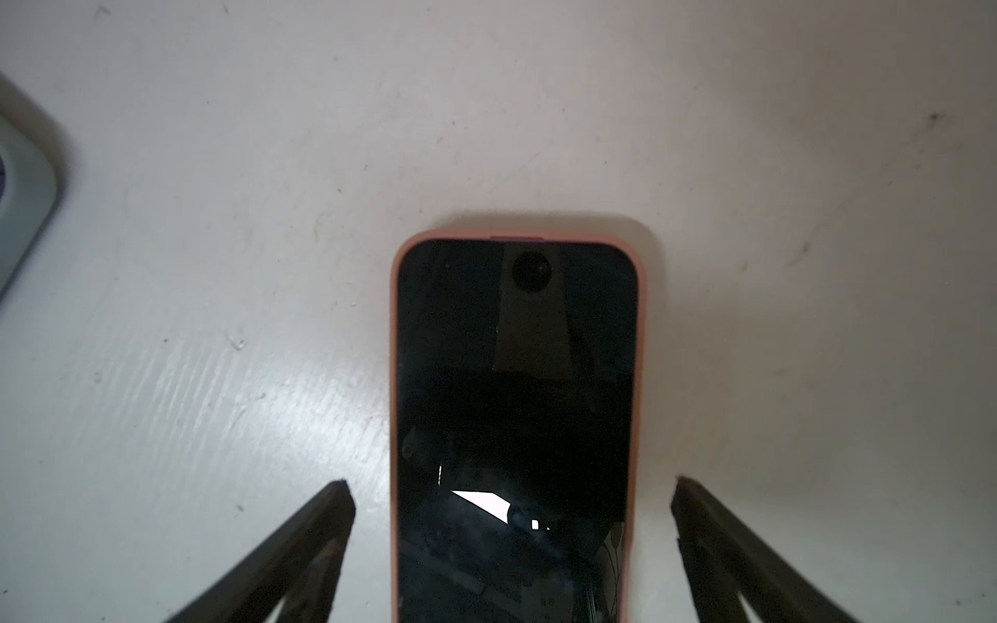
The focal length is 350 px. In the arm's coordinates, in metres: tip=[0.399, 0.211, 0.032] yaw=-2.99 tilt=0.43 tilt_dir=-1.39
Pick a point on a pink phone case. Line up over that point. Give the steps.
Pink phone case: at (441, 234)
Going straight down, the gripper lands at: (509, 472)
Offset right in the image ~ -0.021 m
Offset up in the image ~ 0.071 m
Image right, in the arm's axes = (cos(yaw), sin(yaw)) = (cos(-2.99), sin(-2.99)) = (-0.989, -0.151)
Image up, in the arm's axes = (-sin(yaw), cos(yaw)) = (0.151, -0.989)
Move = offset right * image right + offset up * image up = -0.021 * (-0.989, -0.151) + 0.071 * (0.151, -0.989) = (0.031, -0.067) m
New position = tip + move = (0.399, 0.211) + (0.031, -0.067) = (0.430, 0.144) m
Distance to move = sqrt(0.031**2 + (-0.067)**2) = 0.074 m
Already lined up (within 0.02 m)? 0.074 >= 0.02, so no
